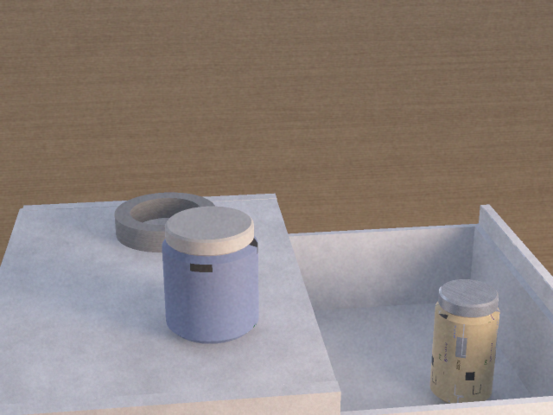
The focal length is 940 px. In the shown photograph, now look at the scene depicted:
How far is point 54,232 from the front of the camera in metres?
1.03

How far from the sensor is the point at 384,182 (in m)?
2.44

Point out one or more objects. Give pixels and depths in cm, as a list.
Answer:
- jar (464, 341): 93.4 cm

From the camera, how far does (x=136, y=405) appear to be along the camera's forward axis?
2.373ft

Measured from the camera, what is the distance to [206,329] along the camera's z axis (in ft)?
2.61

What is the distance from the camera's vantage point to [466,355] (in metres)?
0.94

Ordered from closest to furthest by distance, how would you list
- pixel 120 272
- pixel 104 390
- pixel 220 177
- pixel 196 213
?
pixel 104 390 < pixel 196 213 < pixel 120 272 < pixel 220 177

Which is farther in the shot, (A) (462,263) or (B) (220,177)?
(B) (220,177)

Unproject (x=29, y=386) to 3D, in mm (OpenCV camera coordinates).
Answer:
(-196, 142, 748)

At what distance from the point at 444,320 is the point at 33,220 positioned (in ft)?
1.53

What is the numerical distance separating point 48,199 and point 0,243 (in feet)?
0.87

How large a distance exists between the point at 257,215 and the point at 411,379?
248mm

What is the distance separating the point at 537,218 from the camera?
7.273ft

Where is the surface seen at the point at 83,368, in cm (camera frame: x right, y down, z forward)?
(-15.8, 13.2, 77.2)

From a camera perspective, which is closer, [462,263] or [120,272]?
[120,272]

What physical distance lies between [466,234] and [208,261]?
46.9 cm

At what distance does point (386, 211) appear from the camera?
225.9 centimetres

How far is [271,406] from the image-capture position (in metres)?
0.74
